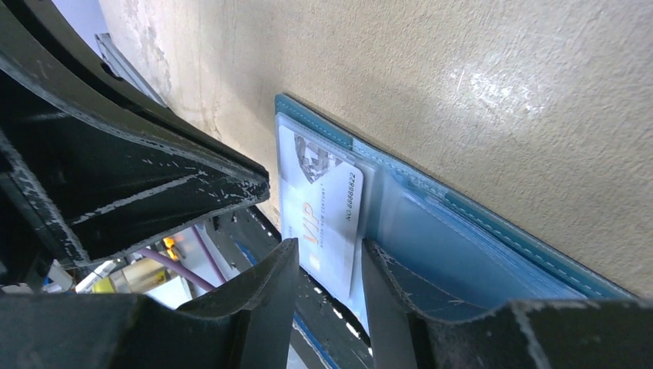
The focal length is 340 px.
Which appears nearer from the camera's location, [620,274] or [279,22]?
[620,274]

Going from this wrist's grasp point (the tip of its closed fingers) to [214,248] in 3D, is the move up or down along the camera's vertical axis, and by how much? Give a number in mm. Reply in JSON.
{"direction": "down", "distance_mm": 46}

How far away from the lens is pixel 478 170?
99mm

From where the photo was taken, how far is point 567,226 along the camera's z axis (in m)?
0.085

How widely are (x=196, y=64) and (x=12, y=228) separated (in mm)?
172

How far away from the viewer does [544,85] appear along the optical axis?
0.077 meters

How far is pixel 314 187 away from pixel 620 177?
113mm

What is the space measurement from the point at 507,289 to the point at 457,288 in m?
0.019

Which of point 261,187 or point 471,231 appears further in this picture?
point 261,187

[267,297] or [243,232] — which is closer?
[267,297]

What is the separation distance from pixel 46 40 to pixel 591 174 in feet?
0.547

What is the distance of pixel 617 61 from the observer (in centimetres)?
6.6

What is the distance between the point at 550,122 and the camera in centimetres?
7.9

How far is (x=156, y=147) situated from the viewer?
12.5 cm

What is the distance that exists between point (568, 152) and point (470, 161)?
0.026 m

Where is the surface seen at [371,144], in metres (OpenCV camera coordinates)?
(0.015, -0.018, 0.131)

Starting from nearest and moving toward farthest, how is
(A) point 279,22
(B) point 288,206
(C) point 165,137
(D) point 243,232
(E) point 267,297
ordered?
(E) point 267,297 → (C) point 165,137 → (A) point 279,22 → (B) point 288,206 → (D) point 243,232

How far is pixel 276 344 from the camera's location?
82 mm

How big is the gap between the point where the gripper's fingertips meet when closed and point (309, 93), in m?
0.070

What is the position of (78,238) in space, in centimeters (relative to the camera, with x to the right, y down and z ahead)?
(-9.6, 1.9, 12.5)

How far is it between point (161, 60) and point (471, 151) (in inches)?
12.53

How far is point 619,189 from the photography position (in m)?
0.073

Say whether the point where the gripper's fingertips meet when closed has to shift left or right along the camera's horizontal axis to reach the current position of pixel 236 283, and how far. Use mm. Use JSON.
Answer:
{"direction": "left", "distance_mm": 24}

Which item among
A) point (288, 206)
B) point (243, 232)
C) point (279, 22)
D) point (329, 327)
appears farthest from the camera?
point (243, 232)

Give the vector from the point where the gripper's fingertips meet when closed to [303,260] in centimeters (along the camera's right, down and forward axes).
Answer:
(-1.5, 1.6, 5.1)

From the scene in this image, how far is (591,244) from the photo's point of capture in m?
0.082

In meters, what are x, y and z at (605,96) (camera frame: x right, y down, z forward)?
(0.057, -0.019, 0.069)
